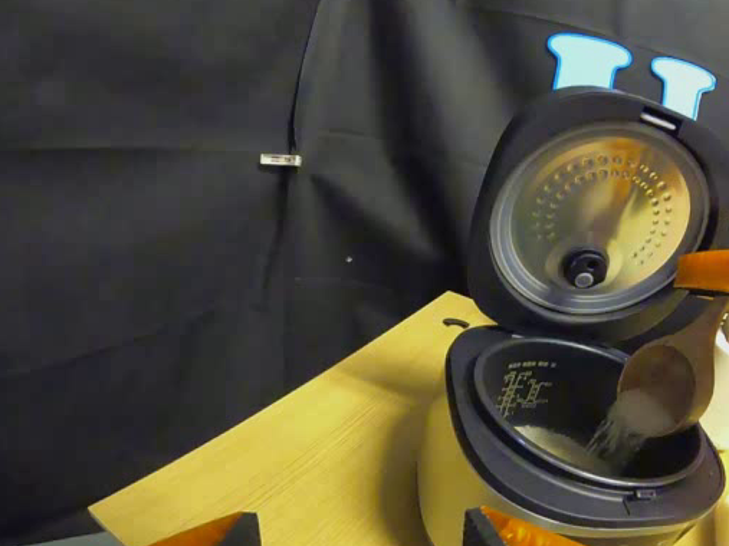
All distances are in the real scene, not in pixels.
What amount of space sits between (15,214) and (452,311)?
2.568 feet

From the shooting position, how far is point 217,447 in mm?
414

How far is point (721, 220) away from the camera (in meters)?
0.32

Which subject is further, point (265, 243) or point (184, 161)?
point (265, 243)

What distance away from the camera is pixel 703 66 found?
627 mm

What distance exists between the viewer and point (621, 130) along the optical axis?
0.31 meters

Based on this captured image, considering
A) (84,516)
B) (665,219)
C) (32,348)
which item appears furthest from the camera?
(84,516)

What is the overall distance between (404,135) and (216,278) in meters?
0.50

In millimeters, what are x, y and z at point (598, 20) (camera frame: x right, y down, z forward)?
(461, -585, 697)

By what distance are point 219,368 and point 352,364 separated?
47.3 centimetres

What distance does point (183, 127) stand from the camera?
0.73 meters

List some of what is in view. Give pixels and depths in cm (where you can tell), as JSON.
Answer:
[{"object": "wooden spoon", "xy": [666, 378]}, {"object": "wooden table", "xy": [335, 502], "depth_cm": 37.1}, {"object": "rice cooker", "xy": [565, 473], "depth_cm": 23.5}]

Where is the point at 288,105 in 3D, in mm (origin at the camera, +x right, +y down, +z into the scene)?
(-161, -409, 915)

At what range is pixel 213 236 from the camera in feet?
2.83

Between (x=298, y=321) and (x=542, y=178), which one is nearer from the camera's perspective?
(x=542, y=178)

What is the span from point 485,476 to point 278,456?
0.25m

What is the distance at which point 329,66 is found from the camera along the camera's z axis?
909mm

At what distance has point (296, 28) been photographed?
854 mm
